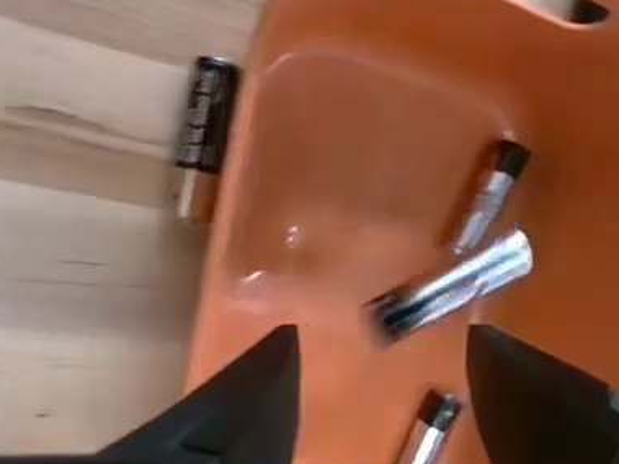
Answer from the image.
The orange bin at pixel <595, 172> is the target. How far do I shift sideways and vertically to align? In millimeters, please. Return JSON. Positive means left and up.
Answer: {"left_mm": -84, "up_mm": 15}
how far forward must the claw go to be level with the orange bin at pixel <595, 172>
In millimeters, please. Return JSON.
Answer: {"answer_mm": 100}
